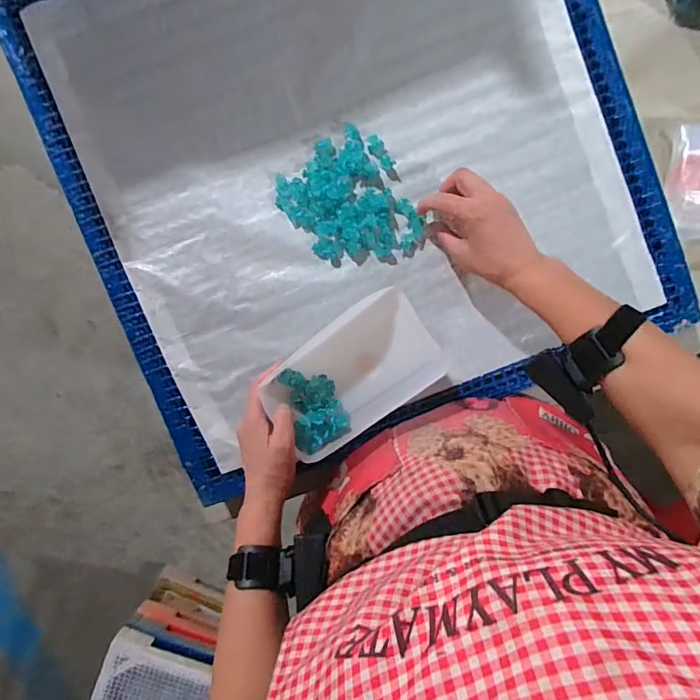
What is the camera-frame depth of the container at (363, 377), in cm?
47.6
